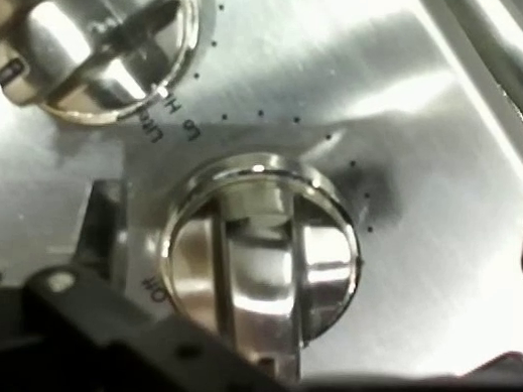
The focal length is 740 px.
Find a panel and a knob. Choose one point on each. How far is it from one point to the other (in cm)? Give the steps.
Panel: at (353, 34), depth ≈ 18.9 cm
Knob: at (262, 258), depth ≈ 17.1 cm
Gap across the image ≈ 6.0 cm
Depth gap = 18.9 − 17.1 = 1.8 cm
Straight-line distance = √(gap across the image² + depth gap²) = √(6.0² + 1.8²) = 6.3 cm
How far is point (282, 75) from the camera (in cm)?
19.3
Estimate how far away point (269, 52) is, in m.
0.192
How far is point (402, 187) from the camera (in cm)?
19.6
